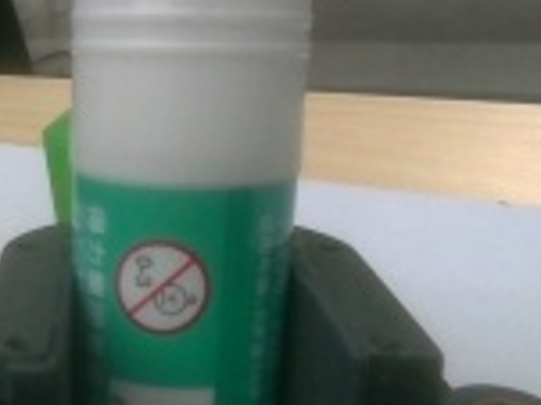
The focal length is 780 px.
[request] I'd like the distance from the camera to the point at (453, 173). (Unit: millimetres) Number only.
[reply] 338
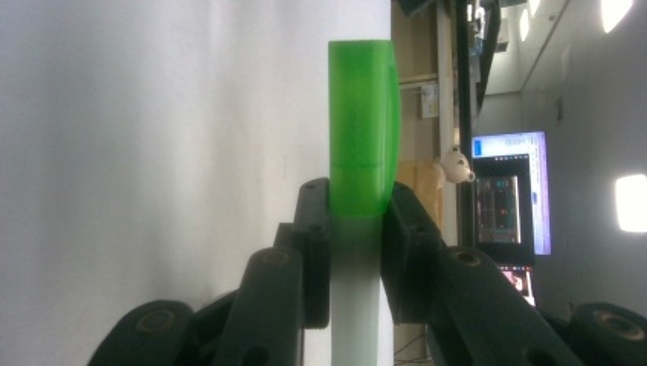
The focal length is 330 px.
[request] I'd like the distance from the camera to the point at (51, 234). (Unit: millimetres) Number only.
[reply] 82
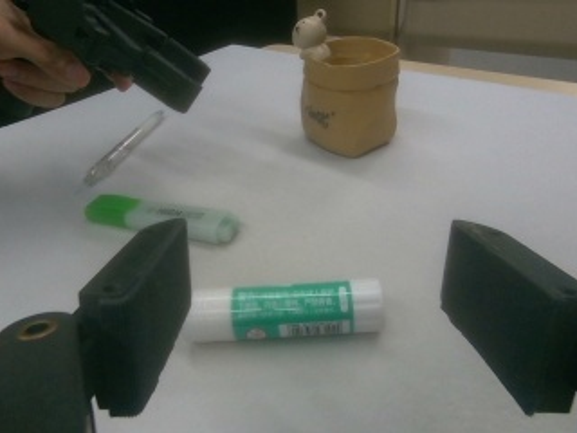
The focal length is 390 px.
[request] I'd like the distance from the camera to the point at (419, 204). (Unit: millimetres) Number only.
[reply] 275
